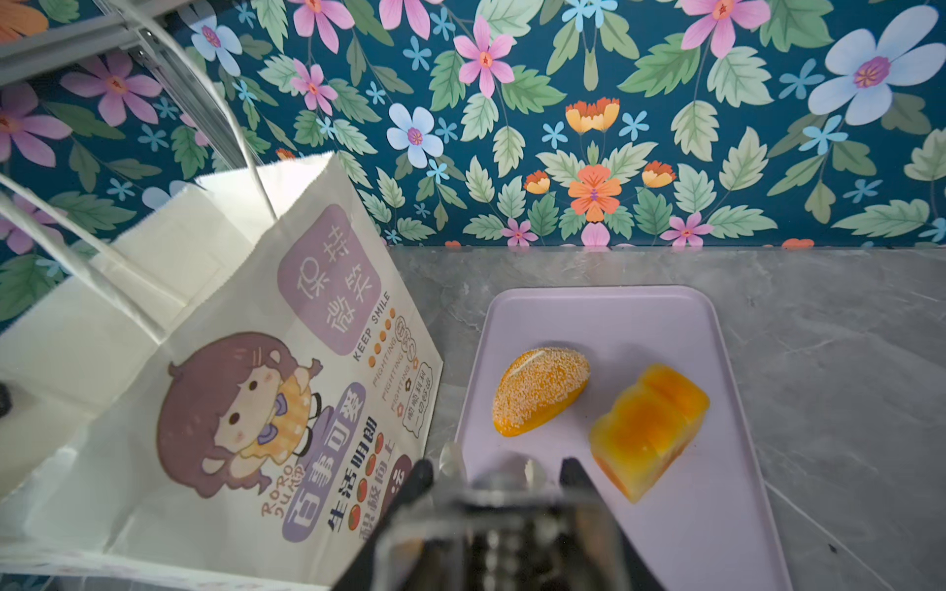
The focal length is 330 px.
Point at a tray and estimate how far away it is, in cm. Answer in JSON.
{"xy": [701, 532], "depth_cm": 26.1}
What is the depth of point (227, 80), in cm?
50.1
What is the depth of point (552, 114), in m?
0.409
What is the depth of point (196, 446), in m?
0.141
